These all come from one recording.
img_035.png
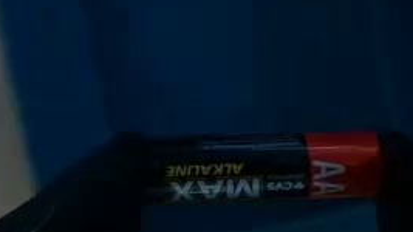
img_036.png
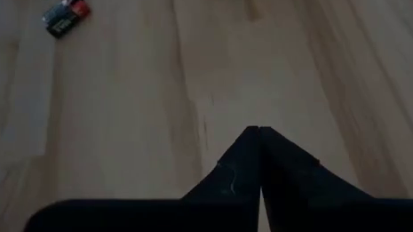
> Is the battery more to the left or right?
left
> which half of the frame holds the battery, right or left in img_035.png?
right
